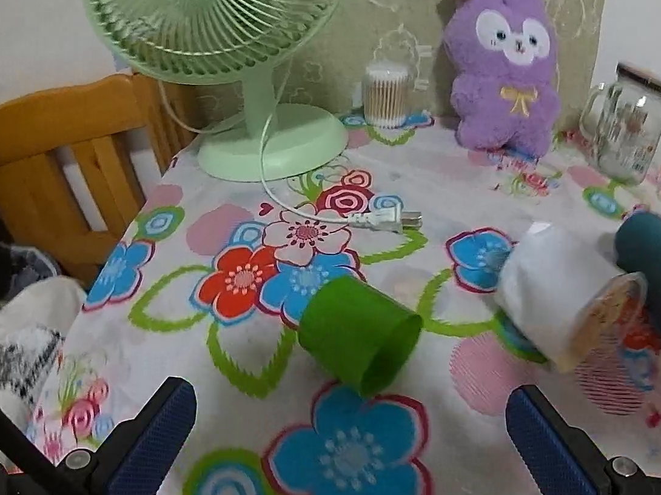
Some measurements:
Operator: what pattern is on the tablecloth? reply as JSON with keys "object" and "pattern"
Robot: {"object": "tablecloth", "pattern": "floral"}
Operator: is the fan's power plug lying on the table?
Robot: yes, on the tablecloth
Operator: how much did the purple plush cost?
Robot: Can't tell its price from a photo.
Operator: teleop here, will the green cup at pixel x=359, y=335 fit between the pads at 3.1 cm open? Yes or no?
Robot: no
